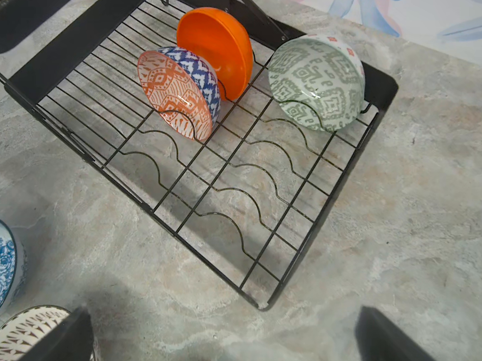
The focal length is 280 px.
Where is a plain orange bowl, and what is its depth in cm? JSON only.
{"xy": [211, 34], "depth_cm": 34.6}
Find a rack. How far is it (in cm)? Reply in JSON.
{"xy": [242, 191], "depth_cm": 34.5}
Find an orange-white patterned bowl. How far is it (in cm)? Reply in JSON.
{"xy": [184, 105], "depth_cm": 38.6}
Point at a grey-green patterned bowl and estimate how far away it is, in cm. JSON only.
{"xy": [317, 77], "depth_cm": 36.6}
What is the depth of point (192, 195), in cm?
35.6
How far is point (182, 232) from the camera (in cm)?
34.0
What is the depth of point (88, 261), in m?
0.336
